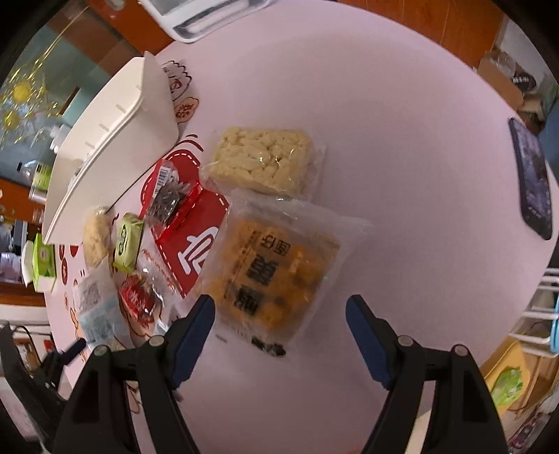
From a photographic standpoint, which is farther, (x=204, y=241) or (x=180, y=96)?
(x=180, y=96)

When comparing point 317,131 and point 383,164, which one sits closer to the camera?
point 383,164

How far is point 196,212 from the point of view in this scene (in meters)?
0.206

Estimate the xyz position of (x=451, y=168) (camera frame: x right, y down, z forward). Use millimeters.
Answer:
(167, -70, 149)

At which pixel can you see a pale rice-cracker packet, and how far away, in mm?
(266, 161), 160 mm

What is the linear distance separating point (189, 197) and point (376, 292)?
0.195m

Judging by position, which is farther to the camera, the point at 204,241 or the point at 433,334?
the point at 204,241

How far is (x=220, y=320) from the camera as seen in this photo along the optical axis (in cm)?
14.3

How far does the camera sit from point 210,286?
0.148m

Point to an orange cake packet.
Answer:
(276, 272)

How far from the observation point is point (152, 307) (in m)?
0.188

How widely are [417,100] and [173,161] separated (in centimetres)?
30.2

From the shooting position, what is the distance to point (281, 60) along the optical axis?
218 mm

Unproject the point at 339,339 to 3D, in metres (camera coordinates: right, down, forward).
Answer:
(0.048, 0.080, 0.155)

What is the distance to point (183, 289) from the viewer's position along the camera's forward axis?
0.196m

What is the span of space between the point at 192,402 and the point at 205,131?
319 millimetres

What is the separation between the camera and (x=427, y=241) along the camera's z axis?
5.87 inches

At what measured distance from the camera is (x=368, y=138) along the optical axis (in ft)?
0.571

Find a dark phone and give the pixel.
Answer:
[535,182]

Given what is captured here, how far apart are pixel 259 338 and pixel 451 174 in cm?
22.0
